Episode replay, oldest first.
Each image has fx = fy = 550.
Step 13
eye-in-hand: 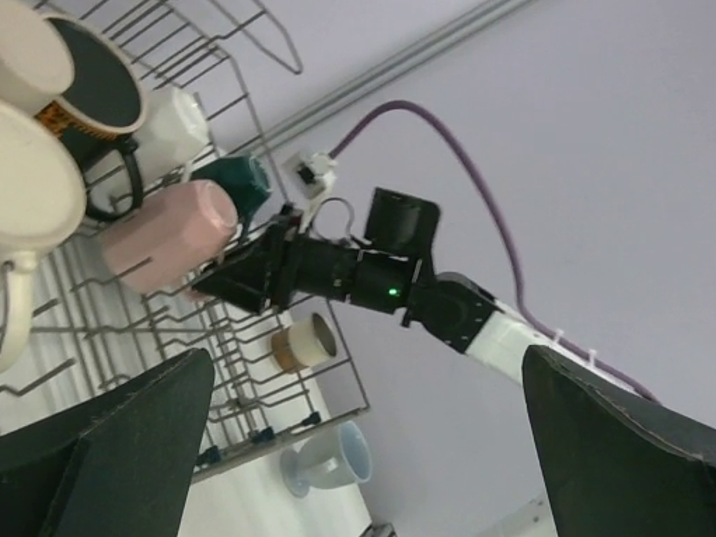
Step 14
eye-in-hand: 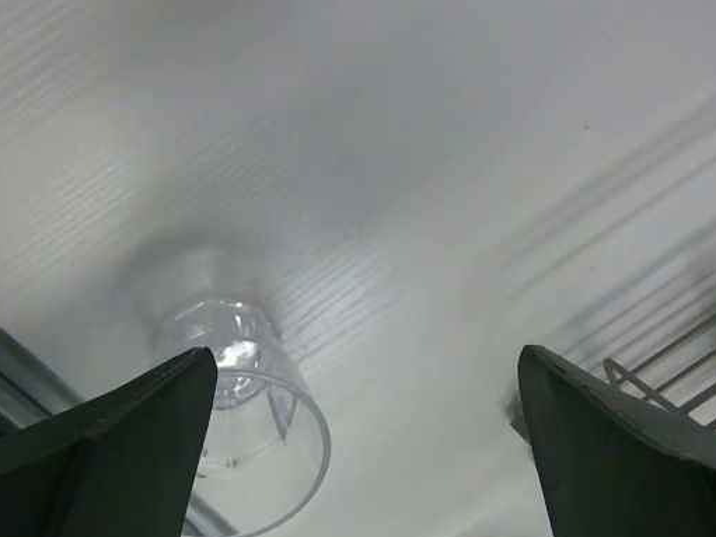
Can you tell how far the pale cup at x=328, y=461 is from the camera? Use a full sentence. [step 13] Measured from the camera, the pale cup at x=328, y=461 is 66.9 centimeters away.
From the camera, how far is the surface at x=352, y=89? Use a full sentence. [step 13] The estimated depth of the surface at x=352, y=89 from the camera is 100.4 centimeters.
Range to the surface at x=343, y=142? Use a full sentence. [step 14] The range from the camera to the surface at x=343, y=142 is 26.8 centimeters.
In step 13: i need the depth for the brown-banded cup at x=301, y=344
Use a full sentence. From the lens, the brown-banded cup at x=301, y=344 is about 79.6 centimeters away.
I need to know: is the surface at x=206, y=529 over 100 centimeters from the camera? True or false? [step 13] false
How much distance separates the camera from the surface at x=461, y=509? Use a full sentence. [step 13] The z-distance from the camera to the surface at x=461, y=509 is 89.5 centimeters.
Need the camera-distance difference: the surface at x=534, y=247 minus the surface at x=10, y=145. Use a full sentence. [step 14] From the viewpoint, the surface at x=534, y=247 is farther than the surface at x=10, y=145 by approximately 8.3 centimeters.
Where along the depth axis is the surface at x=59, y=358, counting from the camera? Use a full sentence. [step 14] The z-distance from the camera to the surface at x=59, y=358 is 27.0 centimeters.
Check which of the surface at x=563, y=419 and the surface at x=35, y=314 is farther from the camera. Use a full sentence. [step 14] Comparing the surface at x=563, y=419 with the surface at x=35, y=314, the object at greater depth is the surface at x=35, y=314.
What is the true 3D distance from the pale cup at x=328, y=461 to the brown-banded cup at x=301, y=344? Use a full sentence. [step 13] Measured in 3D, the distance from the pale cup at x=328, y=461 to the brown-banded cup at x=301, y=344 is 18.7 centimeters.
